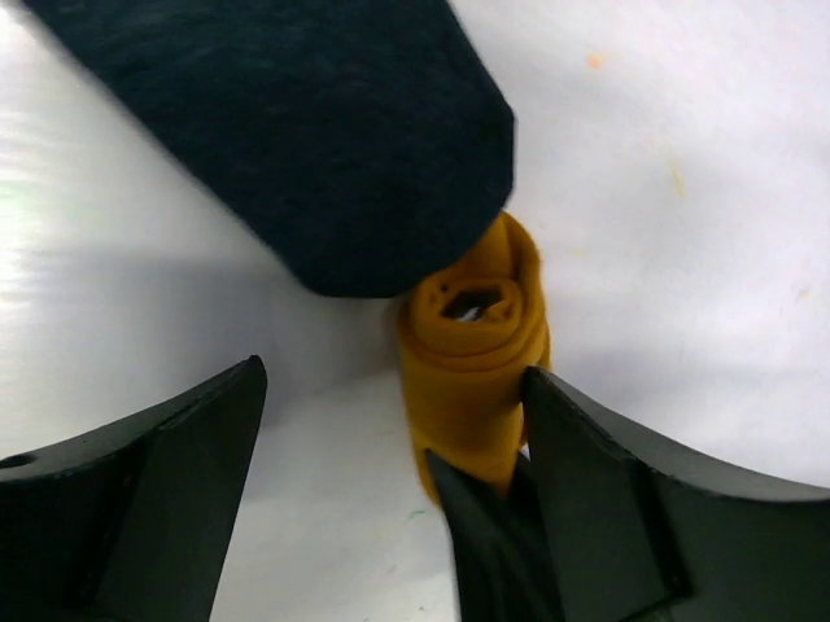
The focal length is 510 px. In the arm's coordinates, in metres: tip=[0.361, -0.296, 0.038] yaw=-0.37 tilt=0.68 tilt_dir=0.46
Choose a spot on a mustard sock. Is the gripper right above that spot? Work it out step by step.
Mustard sock: pixel (471, 324)
Going straight down, the gripper lands at: (360, 341)
Error right in the image ≈ 0.019 m
Error up in the image ≈ 0.016 m
Image right, in the arm's axes = (cos(yaw), sin(yaw)) = (cos(-0.37), sin(-0.37)) = (0.932, -0.362)
Image up, in the arm's axes = (-sin(yaw), cos(yaw)) = (0.362, 0.932)
Move = error right * image right + error up * image up = 0.019 * (0.932, -0.362) + 0.016 * (0.362, 0.932) = (0.024, 0.008) m
Target = tip + move = (0.361, -0.296) + (0.024, 0.008) = (0.385, -0.288) m
Distance to move = sqrt(0.024^2 + 0.008^2) = 0.025 m
Lined up (within 0.02 m)? 0.025 >= 0.02, so no
